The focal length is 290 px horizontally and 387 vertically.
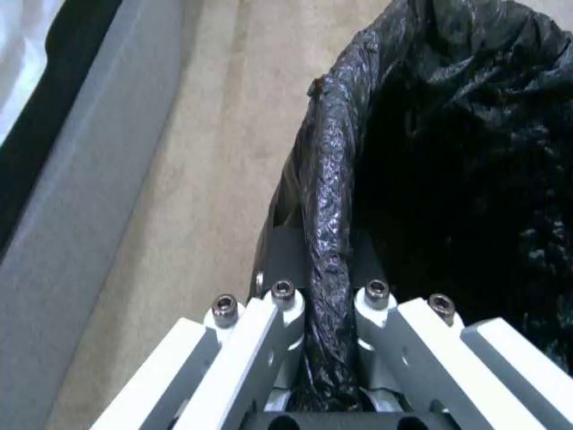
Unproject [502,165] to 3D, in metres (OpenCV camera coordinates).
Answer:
(0.140, -0.026, 0.191)

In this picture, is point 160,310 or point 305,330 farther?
point 160,310

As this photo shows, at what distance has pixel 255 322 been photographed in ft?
0.272

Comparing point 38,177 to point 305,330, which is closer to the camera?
point 305,330

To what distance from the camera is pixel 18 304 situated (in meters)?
0.371

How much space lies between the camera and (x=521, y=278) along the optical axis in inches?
8.28

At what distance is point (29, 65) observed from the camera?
1.074 feet

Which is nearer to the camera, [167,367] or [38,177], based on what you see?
[167,367]

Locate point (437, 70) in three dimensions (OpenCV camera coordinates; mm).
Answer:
(81, -60, 159)

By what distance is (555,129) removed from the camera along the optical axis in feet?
0.567

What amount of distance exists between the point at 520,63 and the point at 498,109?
2.1 cm

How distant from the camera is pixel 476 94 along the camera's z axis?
0.168 m

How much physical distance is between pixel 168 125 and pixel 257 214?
305mm

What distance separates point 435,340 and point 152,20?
2.399 feet

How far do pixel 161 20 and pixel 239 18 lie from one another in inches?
9.85

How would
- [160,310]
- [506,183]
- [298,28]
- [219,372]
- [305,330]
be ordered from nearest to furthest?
[219,372]
[305,330]
[506,183]
[160,310]
[298,28]

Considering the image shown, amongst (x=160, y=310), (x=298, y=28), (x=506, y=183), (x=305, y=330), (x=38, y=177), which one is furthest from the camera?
(x=298, y=28)

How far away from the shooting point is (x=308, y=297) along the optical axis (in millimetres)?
96

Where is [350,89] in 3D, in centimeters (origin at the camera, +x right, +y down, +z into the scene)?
(2.6, -4.1, 12.4)

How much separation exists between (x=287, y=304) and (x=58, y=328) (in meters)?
0.502

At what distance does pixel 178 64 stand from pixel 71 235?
0.448m

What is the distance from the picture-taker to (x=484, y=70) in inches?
6.34

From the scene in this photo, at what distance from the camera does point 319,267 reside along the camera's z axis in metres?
0.097
